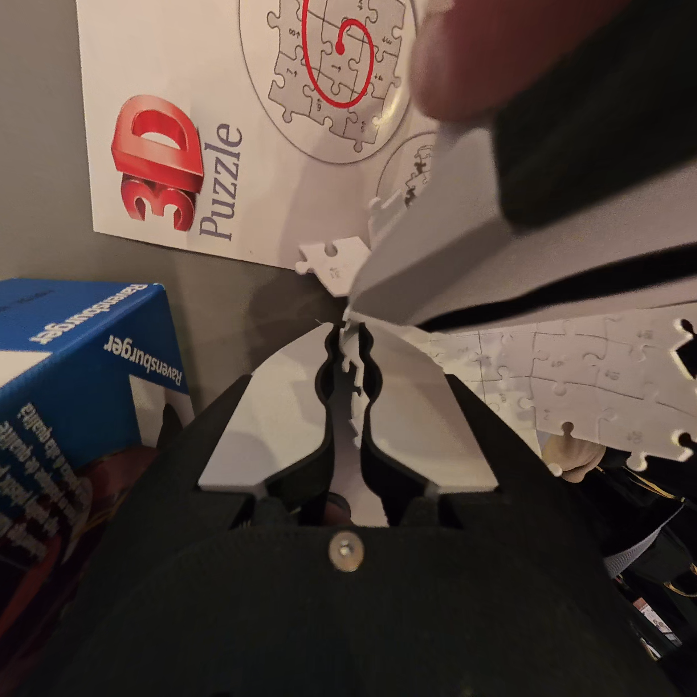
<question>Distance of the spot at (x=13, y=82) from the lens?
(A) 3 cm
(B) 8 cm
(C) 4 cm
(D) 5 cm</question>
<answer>(B)</answer>
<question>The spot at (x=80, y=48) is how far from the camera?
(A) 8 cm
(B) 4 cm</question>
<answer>(A)</answer>
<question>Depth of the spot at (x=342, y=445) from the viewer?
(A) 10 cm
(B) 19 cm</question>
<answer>(B)</answer>
